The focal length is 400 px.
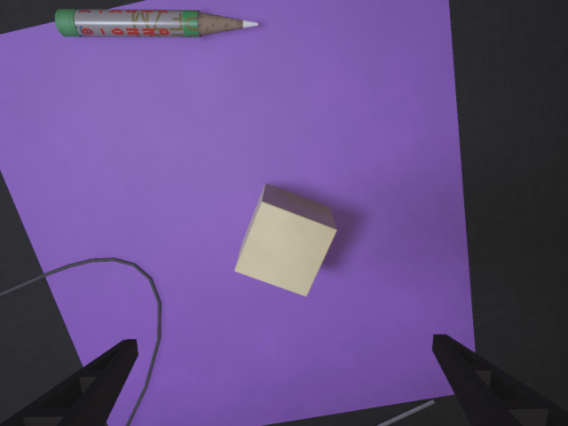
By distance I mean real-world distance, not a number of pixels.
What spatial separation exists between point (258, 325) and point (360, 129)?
0.20 metres

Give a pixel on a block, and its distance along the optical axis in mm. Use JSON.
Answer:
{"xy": [286, 240], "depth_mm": 287}

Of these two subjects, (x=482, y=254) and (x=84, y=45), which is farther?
(x=482, y=254)

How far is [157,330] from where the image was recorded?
0.37 meters

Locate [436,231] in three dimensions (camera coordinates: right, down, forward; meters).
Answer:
(0.130, 0.016, 0.345)

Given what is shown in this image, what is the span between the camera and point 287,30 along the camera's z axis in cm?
29.8

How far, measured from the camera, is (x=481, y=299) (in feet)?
1.20

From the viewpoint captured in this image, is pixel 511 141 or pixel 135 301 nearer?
pixel 511 141

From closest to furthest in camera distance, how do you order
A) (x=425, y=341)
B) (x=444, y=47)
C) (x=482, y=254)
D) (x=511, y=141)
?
(x=444, y=47) → (x=511, y=141) → (x=482, y=254) → (x=425, y=341)

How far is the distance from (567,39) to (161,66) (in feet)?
0.99

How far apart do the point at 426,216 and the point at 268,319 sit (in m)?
0.17

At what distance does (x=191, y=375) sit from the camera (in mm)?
390

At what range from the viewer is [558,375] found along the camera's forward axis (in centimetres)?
38.9

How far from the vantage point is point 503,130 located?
0.32 meters

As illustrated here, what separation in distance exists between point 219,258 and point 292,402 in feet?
0.55

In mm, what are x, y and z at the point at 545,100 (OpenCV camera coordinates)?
(202, -87, 313)

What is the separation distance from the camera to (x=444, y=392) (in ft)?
1.30

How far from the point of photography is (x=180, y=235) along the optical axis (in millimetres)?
347

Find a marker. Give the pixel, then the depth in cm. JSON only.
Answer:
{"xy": [143, 23], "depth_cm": 28.1}
